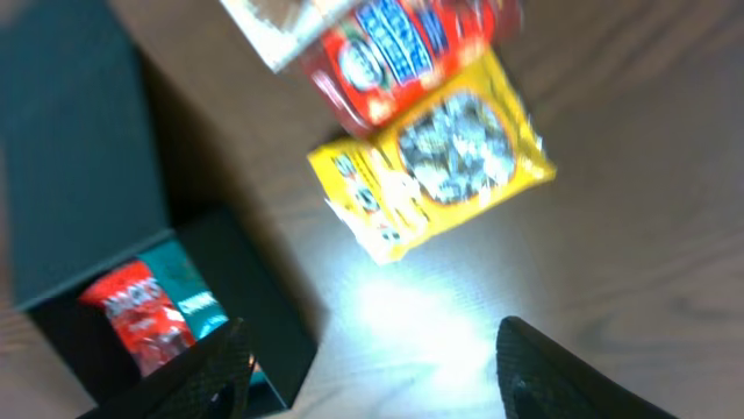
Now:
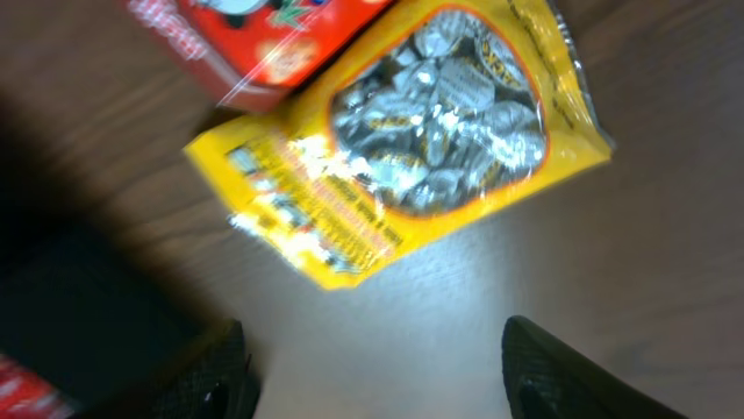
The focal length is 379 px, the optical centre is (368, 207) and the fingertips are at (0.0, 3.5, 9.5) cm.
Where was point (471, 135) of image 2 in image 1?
[473, 156]
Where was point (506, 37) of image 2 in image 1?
[491, 105]
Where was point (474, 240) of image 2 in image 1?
[477, 230]
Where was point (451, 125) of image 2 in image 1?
[462, 150]
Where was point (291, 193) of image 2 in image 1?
[369, 187]
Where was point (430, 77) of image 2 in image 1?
[452, 124]
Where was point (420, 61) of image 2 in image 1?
[447, 115]
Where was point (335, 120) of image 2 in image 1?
[401, 145]
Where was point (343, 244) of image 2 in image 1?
[395, 222]
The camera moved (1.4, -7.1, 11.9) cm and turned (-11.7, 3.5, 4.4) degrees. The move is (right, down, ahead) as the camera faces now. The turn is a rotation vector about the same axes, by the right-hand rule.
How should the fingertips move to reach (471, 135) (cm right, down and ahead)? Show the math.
Match in image 1: (473, 156)
Lens distortion: small
Without the rotation = (473, 156) rotated by (11.7, -3.5, -4.4) degrees = (446, 68)
Shift in y = 68 - 135 = -67 px
Pixels from centre = 68 - 207 = -139 px
Depth = (focal length · move down - pixels from centre · move ahead) / shift = (379 · (-7.1) - (-139) · 11.9) / (-67) = (-2690.9 - (-1654.1)) / (-67) = -1036.8 / (-67) = 15.5 cm
Right of the camera = (x - centre x) · depth / focal length = (471 - 368) · 15.5 / 379 = 4.2 cm
Down from the camera = (y - centre y) · depth / focal length = (135 - 207) · 15.5 / 379 = -2.9 cm
Offset = (right, down, depth) - fingertips = (4.2, -2.9, 15.5) - (0.0, 3.5, 9.5) = (4.2, -6.4, 6.0) cm
If I closed now, would that point be between the fingertips? no
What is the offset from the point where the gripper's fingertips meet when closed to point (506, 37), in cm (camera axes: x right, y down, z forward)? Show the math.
Match in image 1: (491, 105)
Lens distortion: small
Without the rotation = (491, 105) rotated by (11.7, -3.5, -4.4) degrees = (463, 9)
Shift in x = 463 - 506 = -43 px
Pixels from centre = 463 - 368 = 95 px
Depth = (focal length · move right - pixels from centre · move ahead) / shift = (379 · 1.4 - 95 · 11.9) / (-43) = (530.6 - 1130.5) / (-43) = -599.9 / (-43) = 14.0 cm
Right of the camera = (x - centre x) · depth / focal length = (506 - 368) · 14.0 / 379 = 5.1 cm
Down from the camera = (y - centre y) · depth / focal length = (37 - 207) · 14.0 / 379 = -6.3 cm
Offset = (right, down, depth) - fingertips = (5.1, -6.3, 14.0) - (0.0, 3.5, 9.5) = (5.1, -9.8, 4.5) cm
If I closed now, would that point be between the fingertips? no
